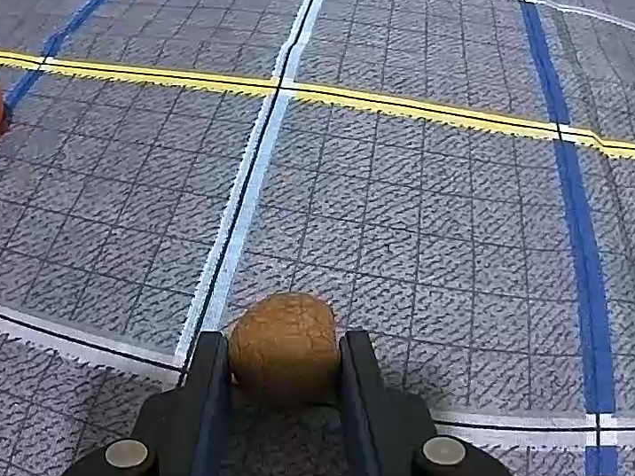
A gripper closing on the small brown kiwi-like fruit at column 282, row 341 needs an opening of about 2.2 cm.
